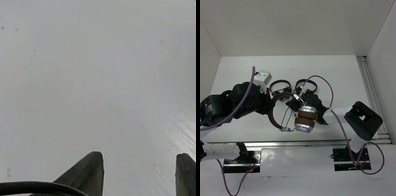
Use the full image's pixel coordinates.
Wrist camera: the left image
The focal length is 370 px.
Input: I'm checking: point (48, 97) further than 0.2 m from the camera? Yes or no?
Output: yes
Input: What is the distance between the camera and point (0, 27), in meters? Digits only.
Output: 0.455
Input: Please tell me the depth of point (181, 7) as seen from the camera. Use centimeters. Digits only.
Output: 31.7
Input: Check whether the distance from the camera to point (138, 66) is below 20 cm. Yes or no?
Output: no
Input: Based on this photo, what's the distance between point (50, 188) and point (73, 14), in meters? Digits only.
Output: 0.310
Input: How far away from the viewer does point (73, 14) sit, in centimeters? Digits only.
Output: 39.3
